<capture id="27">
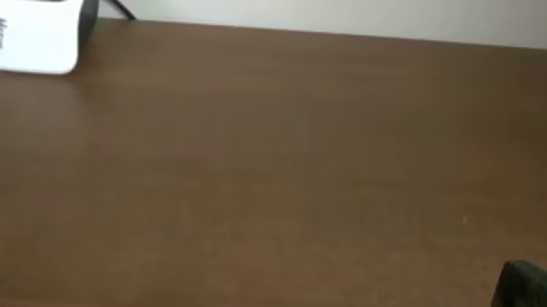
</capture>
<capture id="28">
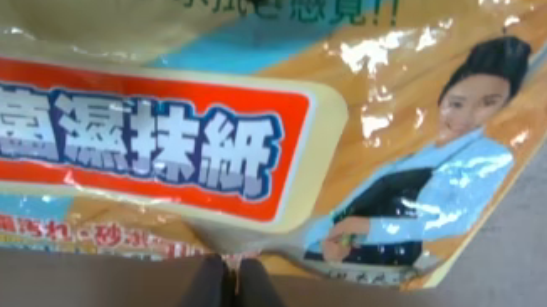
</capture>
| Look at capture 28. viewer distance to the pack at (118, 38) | 3.7 in |
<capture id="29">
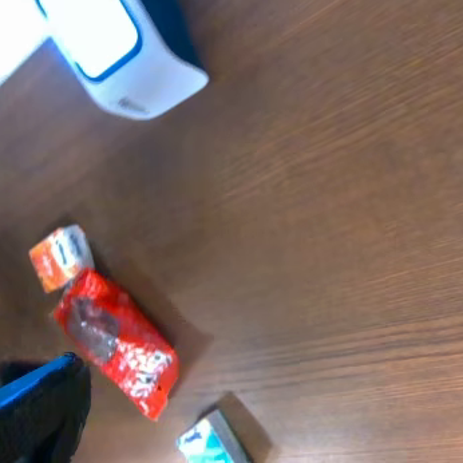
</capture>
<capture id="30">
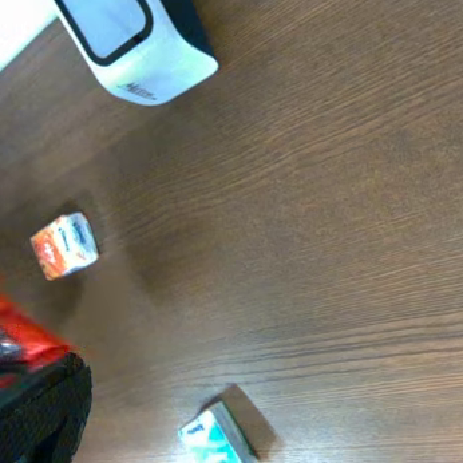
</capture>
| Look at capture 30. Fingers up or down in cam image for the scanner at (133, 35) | up |
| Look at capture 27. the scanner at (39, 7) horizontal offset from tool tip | 6.7 in to the left |
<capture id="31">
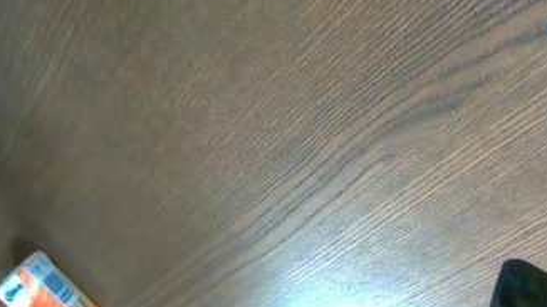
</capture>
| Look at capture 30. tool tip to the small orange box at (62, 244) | 17.5 in |
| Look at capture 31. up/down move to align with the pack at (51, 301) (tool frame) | 10.1 in down |
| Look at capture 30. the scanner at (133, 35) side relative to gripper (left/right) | left |
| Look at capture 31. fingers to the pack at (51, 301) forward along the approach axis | 9.5 in |
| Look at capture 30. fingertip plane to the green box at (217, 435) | 8.4 in |
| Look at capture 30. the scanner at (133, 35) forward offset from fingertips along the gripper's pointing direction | 11.1 in |
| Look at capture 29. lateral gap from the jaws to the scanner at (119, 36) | 5.4 in to the left |
